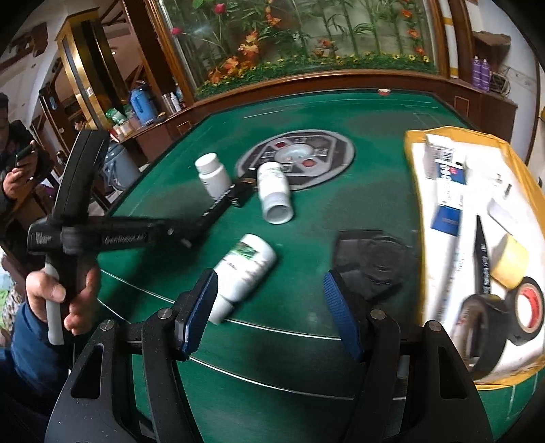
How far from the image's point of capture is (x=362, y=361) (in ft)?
0.195

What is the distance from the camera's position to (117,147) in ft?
2.920

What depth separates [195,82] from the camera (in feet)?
4.058

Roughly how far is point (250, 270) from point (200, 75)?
63.21 inches

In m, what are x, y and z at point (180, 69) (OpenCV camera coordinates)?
(-0.648, -1.116, 1.110)

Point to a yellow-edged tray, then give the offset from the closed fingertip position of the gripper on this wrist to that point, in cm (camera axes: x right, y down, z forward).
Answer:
(411, 140), offset (18.7, -14.6, 8.6)

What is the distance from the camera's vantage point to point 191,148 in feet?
1.605

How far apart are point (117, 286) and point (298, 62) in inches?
55.19

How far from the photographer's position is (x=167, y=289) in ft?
0.652

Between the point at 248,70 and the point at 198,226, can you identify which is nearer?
the point at 198,226

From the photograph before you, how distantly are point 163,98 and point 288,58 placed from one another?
982mm

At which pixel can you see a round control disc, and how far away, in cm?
(296, 157), 30.9 cm

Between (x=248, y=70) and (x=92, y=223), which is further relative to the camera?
(x=248, y=70)

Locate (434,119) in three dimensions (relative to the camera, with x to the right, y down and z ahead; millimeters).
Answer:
(367, -232, 316)

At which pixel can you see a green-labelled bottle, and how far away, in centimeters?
(244, 269), 15.9 centimeters

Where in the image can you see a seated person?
(14,164)

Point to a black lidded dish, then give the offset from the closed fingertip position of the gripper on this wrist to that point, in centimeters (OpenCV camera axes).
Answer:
(371, 262), offset (7.4, -0.8, 1.1)

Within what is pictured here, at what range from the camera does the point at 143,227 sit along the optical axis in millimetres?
173

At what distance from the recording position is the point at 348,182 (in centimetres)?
24.2

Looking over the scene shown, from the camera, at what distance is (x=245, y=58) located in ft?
3.401

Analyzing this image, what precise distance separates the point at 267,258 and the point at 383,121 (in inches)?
14.77
